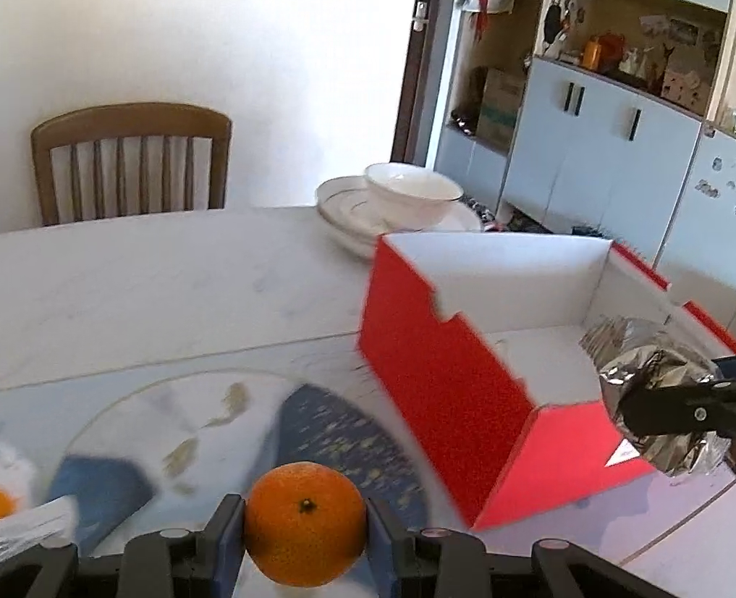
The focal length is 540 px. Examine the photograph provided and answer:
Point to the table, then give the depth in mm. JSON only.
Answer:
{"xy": [21, 302], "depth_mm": 441}

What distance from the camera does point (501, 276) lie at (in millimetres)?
481

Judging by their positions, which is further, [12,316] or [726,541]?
[12,316]

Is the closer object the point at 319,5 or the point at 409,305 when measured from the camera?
the point at 409,305

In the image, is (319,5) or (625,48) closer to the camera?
(319,5)

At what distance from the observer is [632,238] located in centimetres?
208.5

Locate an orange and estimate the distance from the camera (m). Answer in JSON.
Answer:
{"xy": [305, 523], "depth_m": 0.116}

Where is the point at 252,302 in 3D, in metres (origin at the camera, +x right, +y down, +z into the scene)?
(-0.111, 0.002, 0.503)

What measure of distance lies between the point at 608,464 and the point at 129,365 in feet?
1.234

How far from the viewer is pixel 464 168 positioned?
3109 millimetres

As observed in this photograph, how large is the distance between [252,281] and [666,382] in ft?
1.369

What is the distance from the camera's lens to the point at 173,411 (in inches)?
14.30

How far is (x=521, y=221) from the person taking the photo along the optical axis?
2719 mm

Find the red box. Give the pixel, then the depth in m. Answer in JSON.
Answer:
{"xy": [462, 395], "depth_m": 0.322}

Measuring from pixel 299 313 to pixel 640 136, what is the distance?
2056mm

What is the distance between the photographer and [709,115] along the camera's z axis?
168.1cm

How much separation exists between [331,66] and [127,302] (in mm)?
1000

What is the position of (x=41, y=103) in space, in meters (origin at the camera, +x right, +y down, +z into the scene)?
(-0.713, -0.470, 0.976)

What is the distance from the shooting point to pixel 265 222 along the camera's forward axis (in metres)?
0.663

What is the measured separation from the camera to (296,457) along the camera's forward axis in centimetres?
34.9
